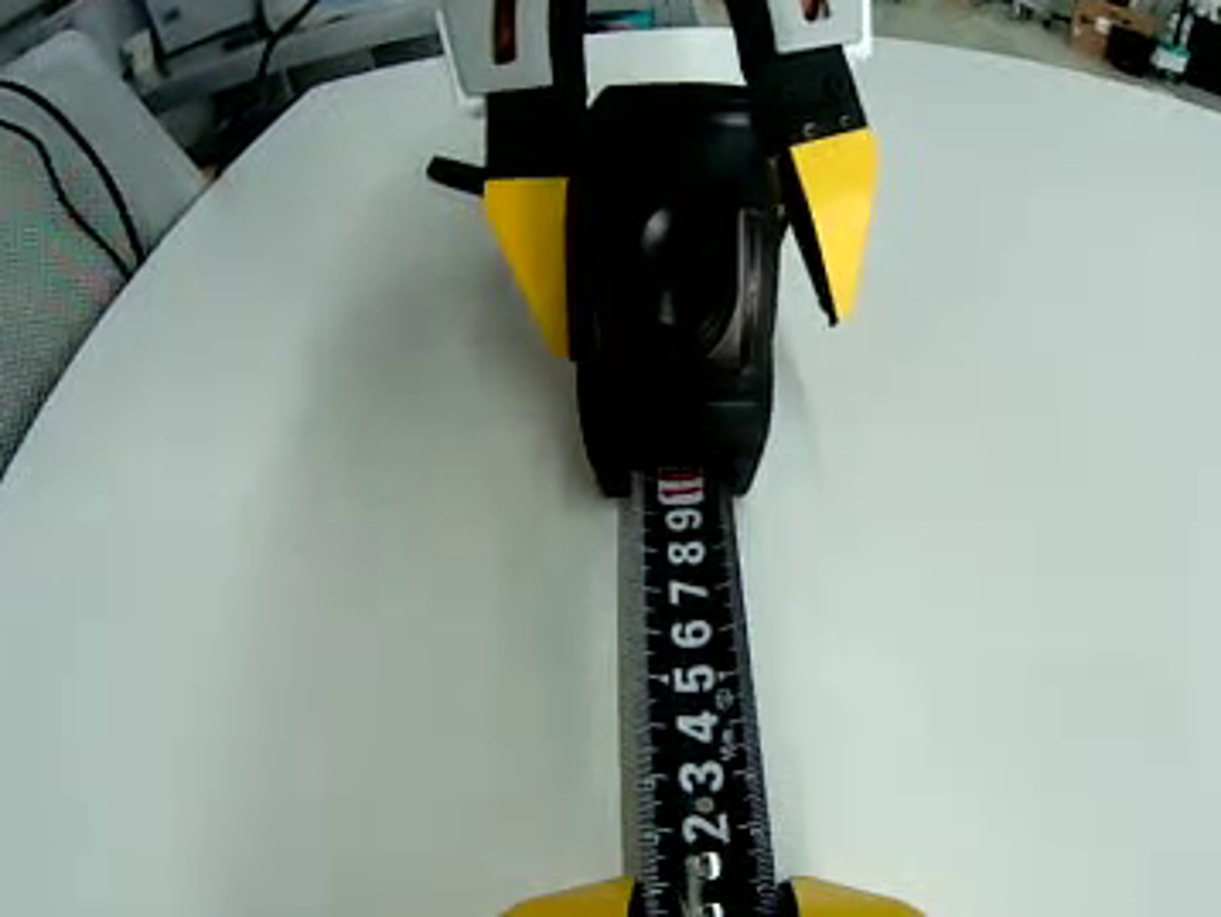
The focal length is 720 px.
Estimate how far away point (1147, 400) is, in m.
0.209
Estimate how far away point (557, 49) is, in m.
0.134
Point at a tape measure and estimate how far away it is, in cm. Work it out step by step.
Position in the image: (687, 656)
Opposite edges: (629, 717), (755, 705)
Size in pixels = sqrt((755 - 629)^2 + (717 - 705)^2) = 127 px
Real size ≈ 2.4 cm
Distance from the camera = focal length * real size / size in pixels = 720 * 2.4 / 127 = 13.6 cm
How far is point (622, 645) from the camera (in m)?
0.151
